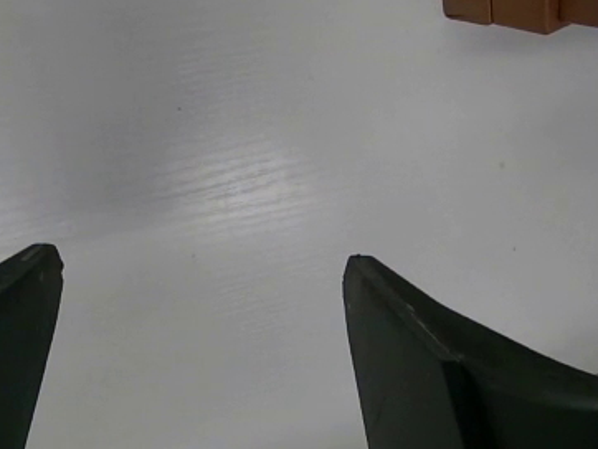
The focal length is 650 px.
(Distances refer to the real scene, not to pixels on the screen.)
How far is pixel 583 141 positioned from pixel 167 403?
11.21 inches

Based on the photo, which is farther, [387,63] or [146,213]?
[387,63]

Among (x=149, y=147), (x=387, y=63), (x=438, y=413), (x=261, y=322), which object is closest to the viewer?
(x=438, y=413)

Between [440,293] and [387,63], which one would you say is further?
[440,293]

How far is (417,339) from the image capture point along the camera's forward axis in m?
0.096

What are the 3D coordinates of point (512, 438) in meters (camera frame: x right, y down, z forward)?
(0.020, 0.020, 0.065)

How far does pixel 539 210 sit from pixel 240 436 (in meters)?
0.222

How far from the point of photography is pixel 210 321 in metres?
0.321

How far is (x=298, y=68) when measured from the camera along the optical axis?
0.944 feet

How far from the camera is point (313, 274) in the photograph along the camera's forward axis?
34.1cm

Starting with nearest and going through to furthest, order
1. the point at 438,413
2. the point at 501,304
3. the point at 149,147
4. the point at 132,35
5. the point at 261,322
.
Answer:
1. the point at 438,413
2. the point at 132,35
3. the point at 149,147
4. the point at 261,322
5. the point at 501,304

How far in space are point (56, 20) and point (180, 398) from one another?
7.71 inches

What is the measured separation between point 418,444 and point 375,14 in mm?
239

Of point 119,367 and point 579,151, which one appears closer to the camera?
point 119,367

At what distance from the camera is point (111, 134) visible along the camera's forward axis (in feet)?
0.843

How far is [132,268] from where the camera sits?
287 mm

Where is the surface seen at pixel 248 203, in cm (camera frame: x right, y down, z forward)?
(-2.4, -1.0, 30.4)

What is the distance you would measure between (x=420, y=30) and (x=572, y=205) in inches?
6.97

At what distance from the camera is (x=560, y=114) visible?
0.385 m

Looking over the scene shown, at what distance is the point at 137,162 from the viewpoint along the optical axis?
26.8cm

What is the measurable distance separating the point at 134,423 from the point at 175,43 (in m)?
0.188

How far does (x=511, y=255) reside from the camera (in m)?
0.414

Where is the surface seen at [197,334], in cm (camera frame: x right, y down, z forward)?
(-5.0, 5.4, 32.0)
